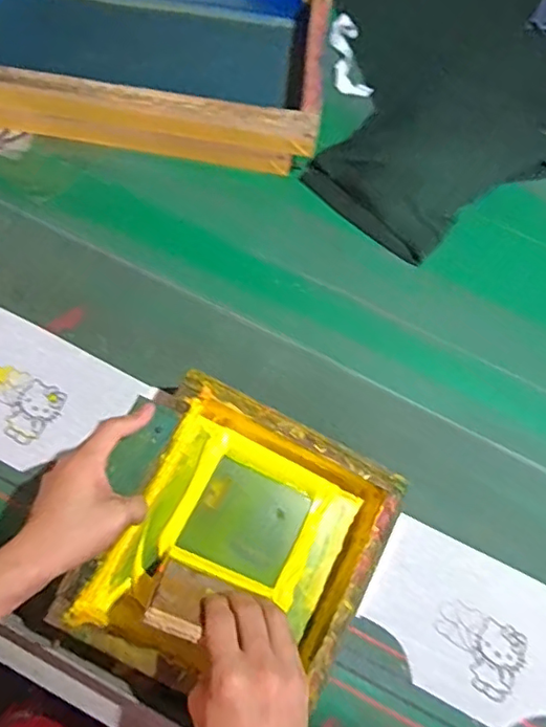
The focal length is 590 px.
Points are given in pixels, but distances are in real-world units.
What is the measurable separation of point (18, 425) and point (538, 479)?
53.4 centimetres

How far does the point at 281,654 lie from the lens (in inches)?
16.36

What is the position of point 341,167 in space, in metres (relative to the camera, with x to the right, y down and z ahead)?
(0.084, -0.244, 0.743)

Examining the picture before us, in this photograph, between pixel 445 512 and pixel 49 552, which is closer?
pixel 49 552

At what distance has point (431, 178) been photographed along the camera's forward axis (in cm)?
72.7

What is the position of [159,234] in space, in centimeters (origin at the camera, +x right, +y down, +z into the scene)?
(-13.1, -14.8, 67.9)

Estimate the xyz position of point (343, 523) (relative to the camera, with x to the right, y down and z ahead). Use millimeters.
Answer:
(66, 153, 564)

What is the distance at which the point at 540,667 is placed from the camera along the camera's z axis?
0.542m

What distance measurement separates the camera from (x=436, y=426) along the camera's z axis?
2.100 feet

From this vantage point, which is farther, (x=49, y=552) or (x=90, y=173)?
(x=90, y=173)

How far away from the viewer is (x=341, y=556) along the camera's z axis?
55.4cm

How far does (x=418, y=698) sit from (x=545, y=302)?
47.3cm

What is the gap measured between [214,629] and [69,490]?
0.148 m

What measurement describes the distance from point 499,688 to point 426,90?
717 millimetres

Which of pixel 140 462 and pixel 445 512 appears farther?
pixel 445 512

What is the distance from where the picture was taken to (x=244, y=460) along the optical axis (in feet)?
1.891

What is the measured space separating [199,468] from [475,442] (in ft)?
0.967

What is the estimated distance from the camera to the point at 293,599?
541 millimetres

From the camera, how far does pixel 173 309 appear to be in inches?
25.05

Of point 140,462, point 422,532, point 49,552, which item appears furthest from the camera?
point 422,532

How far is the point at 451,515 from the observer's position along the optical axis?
63.5cm

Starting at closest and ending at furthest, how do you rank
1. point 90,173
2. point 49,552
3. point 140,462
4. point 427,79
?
point 49,552, point 140,462, point 90,173, point 427,79

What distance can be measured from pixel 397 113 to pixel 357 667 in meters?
0.666
